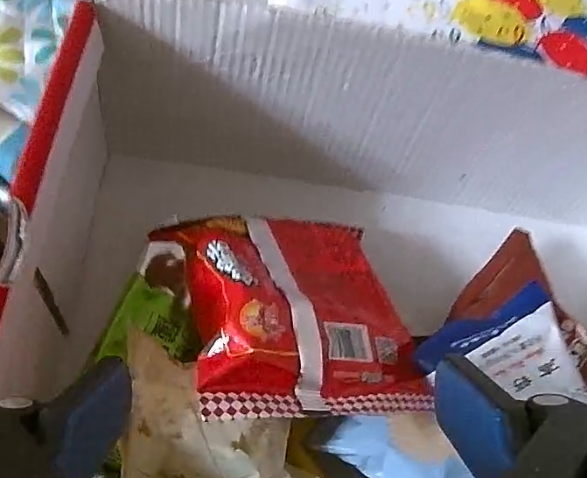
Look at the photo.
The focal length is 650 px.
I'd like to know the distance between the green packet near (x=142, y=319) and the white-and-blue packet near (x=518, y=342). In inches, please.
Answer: about 6 in
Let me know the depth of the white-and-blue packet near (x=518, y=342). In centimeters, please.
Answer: about 23 cm
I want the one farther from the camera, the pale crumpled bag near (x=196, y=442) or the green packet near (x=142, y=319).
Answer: the green packet
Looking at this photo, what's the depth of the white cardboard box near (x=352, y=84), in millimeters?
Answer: about 256 mm
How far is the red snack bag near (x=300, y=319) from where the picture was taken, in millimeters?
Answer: about 216 mm
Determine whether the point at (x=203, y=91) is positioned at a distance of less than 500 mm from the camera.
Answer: yes
